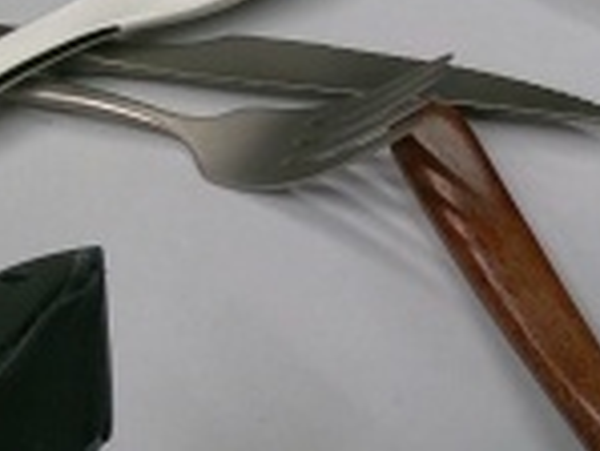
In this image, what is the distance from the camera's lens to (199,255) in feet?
0.564

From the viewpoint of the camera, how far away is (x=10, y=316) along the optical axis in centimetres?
7.7

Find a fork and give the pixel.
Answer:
(279, 138)

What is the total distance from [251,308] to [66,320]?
0.082 metres

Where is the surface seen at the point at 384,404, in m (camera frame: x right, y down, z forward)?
(0.014, 0.029, 0.143)

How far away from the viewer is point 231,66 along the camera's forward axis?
0.656ft

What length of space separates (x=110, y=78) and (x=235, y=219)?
5.8 centimetres

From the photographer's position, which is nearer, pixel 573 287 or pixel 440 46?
pixel 573 287

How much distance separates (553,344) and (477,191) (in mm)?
36

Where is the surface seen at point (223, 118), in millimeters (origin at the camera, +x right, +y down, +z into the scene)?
(-16, -23, 191)

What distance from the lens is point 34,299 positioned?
80 mm

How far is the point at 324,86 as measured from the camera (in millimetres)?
188

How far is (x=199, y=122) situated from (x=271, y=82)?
18 mm

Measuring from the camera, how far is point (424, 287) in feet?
0.512

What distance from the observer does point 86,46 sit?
20.5 cm

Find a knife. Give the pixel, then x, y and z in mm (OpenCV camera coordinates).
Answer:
(312, 62), at (3, -36, 195)

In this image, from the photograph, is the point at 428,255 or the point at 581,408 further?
the point at 428,255

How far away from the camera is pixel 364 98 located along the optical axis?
0.595ft

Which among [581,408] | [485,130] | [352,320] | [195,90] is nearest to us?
[581,408]
